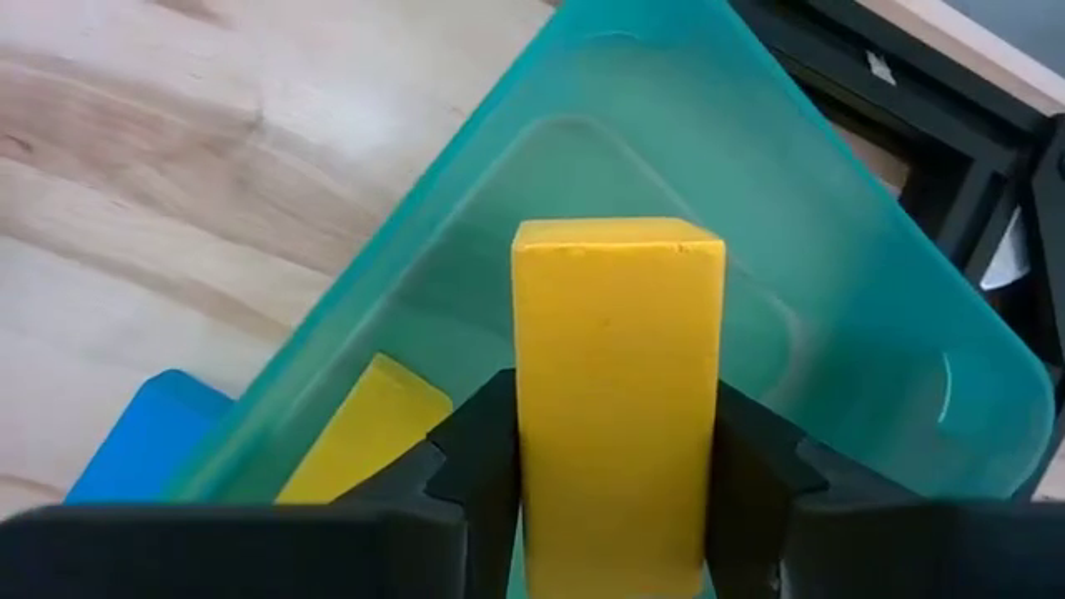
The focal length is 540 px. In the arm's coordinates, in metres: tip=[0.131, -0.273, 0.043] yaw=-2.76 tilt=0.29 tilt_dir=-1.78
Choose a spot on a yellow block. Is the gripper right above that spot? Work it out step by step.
Yellow block: pixel (616, 366)
Where the gripper would land: (593, 394)
Gap right in the image ≈ -0.005 m (measured parallel to the ground, though from here the point appears right of the landing spot)
Gap up in the image ≈ 0.013 m
Image right, in the arm's axes = (cos(yaw), sin(yaw)) = (cos(-2.76), sin(-2.76)) = (-0.928, -0.372)
Image up, in the arm's axes = (-sin(yaw), cos(yaw)) = (0.372, -0.928)
Move = gap right × image right + gap up × image up = -0.005 × (-0.928, -0.372) + 0.013 × (0.372, -0.928) = (0.009, -0.010) m
Goal = tip + move = (0.131, -0.273) + (0.009, -0.010) = (0.140, -0.283) m
Length of the move = √(0.009² + (-0.010)²) = 0.013 m
Lined up (within 0.02 m)? 0.013 < 0.02, so yes
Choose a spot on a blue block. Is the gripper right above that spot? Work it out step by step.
Blue block: pixel (142, 440)
Where the gripper would land: (593, 394)
Gap right in the image ≈ -0.102 m
Gap up in the image ≈ -0.017 m
Image right, in the arm's axes = (cos(yaw), sin(yaw)) = (cos(-2.76), sin(-2.76)) = (-0.928, -0.372)
Image up, in the arm's axes = (-sin(yaw), cos(yaw)) = (0.372, -0.928)
Move = gap right × image right + gap up × image up = -0.102 × (-0.928, -0.372) + (-0.017) × (0.372, -0.928) = (0.088, 0.054) m
Goal = tip + move = (0.131, -0.273) + (0.088, 0.054) = (0.219, -0.219) m
Length of the move = √(0.088² + 0.054²) = 0.103 m
Lined up (within 0.02 m)? 0.103 ≥ 0.02, so no
